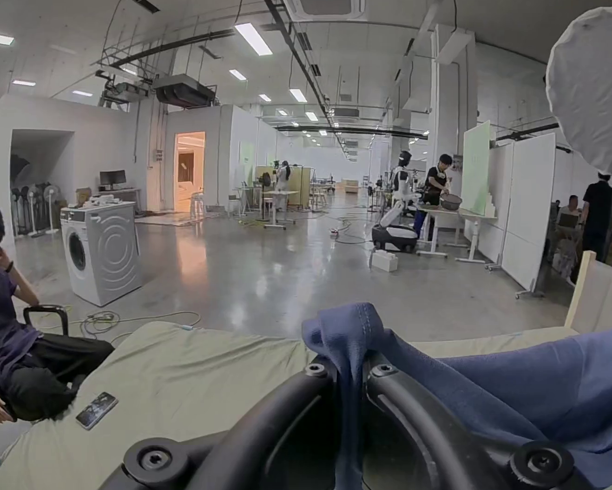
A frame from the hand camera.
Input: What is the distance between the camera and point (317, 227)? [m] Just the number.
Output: 5.56
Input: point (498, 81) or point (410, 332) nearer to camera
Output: point (410, 332)
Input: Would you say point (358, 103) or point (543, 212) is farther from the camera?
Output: point (358, 103)
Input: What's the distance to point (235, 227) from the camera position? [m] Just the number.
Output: 5.57
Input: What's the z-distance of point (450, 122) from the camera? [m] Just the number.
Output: 4.84
